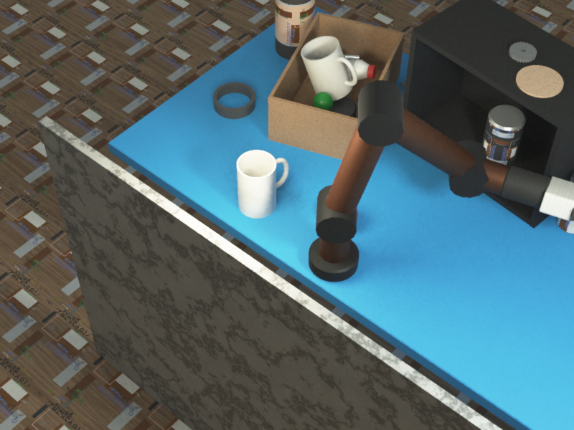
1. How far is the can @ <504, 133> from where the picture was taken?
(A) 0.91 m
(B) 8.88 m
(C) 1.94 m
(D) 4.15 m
(C)
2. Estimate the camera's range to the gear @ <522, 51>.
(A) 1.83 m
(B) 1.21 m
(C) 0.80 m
(A)
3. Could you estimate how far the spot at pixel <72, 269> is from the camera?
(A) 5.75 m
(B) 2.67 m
(B)
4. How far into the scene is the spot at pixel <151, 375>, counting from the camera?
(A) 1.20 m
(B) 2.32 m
(B)
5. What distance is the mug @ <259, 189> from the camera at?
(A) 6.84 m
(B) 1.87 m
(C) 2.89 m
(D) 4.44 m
(B)
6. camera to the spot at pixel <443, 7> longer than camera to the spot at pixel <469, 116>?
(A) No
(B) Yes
(B)
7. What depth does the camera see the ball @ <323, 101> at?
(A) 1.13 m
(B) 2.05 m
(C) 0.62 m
(B)
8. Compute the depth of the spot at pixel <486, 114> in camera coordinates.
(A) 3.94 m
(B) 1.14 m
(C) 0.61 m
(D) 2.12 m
(D)
